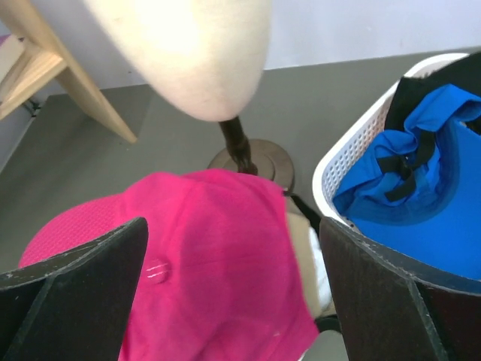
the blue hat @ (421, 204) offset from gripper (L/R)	237 mm to the right
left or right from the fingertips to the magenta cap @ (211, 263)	left
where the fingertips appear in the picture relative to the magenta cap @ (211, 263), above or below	above
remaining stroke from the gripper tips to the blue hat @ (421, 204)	139 mm
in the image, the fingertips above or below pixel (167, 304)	above
